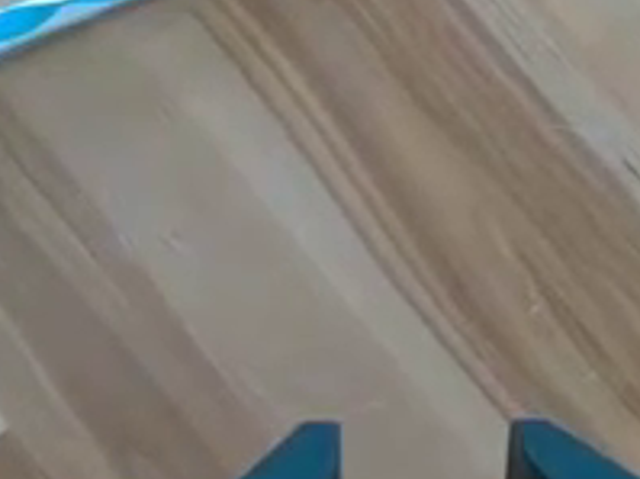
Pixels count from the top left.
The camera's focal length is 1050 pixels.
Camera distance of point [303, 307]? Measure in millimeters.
290mm.
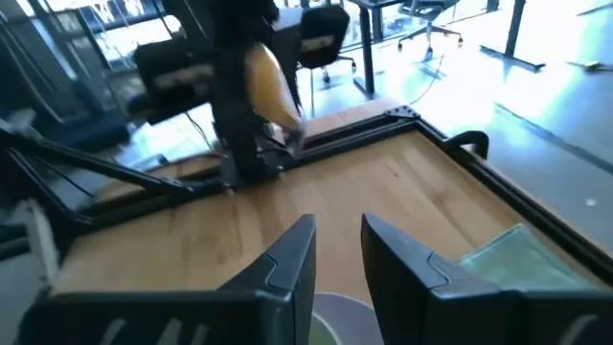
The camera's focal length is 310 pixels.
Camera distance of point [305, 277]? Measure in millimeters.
71mm.
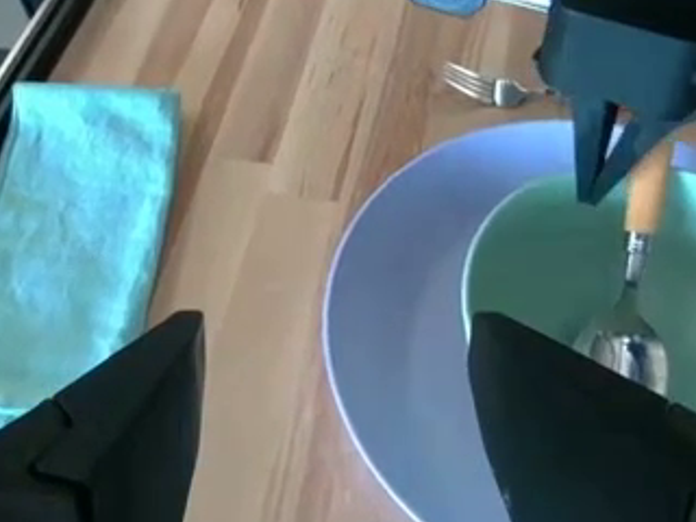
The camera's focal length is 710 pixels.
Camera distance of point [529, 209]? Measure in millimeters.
321mm.
